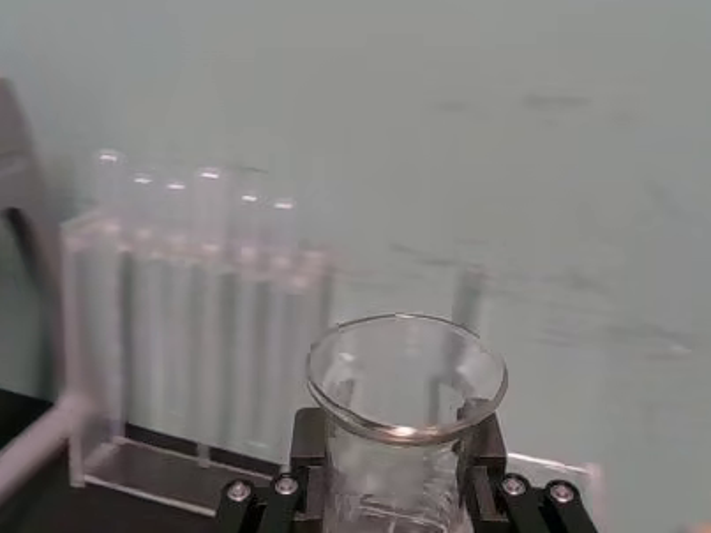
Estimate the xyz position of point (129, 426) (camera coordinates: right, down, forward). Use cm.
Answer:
(-17.2, 12.1, 54.1)

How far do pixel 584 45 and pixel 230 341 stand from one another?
29.9cm

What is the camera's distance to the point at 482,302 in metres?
0.433

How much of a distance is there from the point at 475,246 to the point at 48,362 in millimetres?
355

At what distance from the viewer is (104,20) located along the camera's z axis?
443 millimetres

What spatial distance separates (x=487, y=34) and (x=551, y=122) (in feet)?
0.200

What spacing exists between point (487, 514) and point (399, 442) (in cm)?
2.3

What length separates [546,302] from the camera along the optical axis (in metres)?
0.421

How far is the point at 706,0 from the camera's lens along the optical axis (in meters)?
0.341

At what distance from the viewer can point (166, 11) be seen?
42.8cm

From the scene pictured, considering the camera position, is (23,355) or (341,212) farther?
(23,355)

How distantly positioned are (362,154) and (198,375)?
207 millimetres

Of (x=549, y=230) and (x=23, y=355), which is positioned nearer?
(x=549, y=230)

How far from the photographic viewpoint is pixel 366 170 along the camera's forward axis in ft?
1.394

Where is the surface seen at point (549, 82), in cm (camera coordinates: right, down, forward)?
(10.8, -10.2, 37.6)

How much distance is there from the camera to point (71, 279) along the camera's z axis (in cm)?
42.8

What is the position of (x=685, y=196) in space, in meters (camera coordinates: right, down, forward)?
(0.182, -0.038, 0.377)

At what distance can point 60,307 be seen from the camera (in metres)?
0.488

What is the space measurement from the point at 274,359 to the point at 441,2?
0.259 meters

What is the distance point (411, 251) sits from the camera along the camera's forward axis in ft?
1.428
